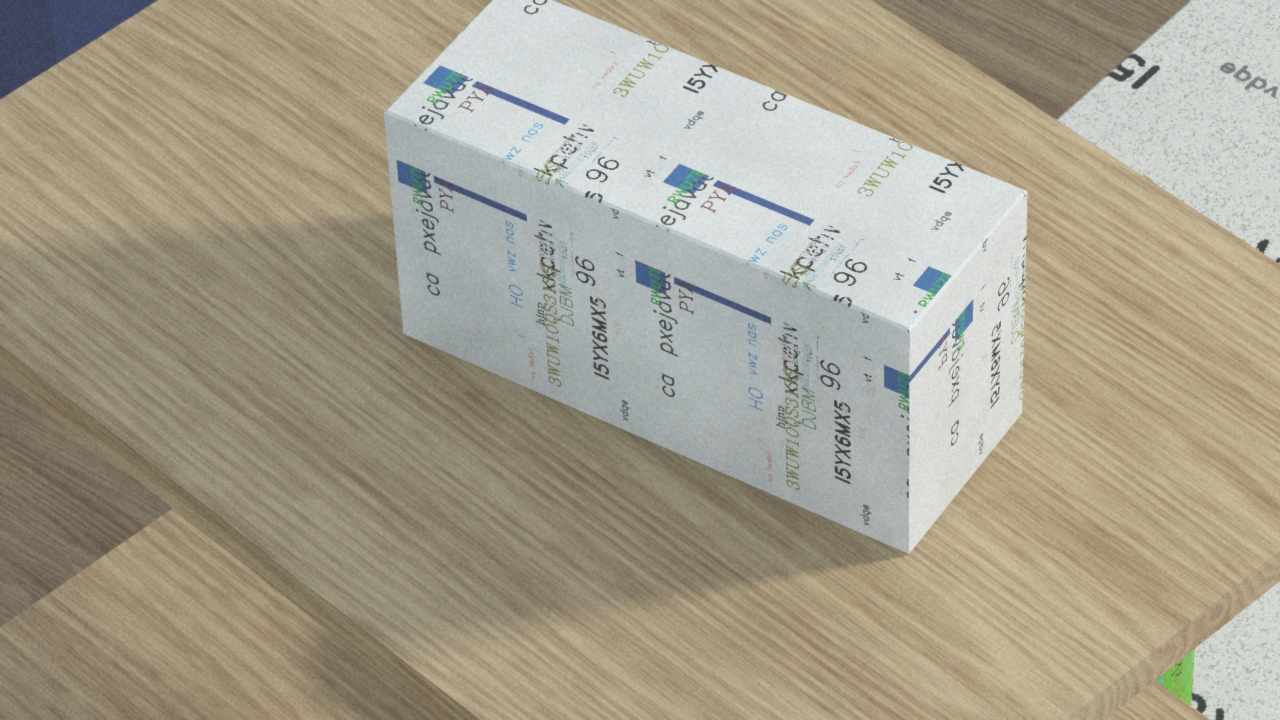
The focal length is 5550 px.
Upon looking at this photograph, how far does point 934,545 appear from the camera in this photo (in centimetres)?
161.4

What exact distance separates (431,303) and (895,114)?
17.5cm

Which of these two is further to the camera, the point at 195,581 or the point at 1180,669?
the point at 1180,669

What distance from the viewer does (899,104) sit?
5.732 feet

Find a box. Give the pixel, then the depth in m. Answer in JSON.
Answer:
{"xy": [710, 264], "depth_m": 1.576}

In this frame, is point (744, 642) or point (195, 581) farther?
point (195, 581)

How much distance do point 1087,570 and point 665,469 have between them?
0.426ft

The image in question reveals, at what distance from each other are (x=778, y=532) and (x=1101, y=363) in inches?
4.66

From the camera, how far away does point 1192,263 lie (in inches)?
66.64

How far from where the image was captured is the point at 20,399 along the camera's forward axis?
11.181ft

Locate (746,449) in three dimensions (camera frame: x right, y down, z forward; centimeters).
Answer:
(3.1, 2.6, 162.2)

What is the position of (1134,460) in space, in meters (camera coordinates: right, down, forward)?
(0.146, 0.030, 1.635)

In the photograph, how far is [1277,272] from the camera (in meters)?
1.69

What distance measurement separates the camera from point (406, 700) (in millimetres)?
1876

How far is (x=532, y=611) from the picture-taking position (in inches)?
63.02

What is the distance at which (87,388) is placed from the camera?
1670 millimetres

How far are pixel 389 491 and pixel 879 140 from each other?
179 millimetres

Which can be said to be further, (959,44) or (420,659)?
(959,44)
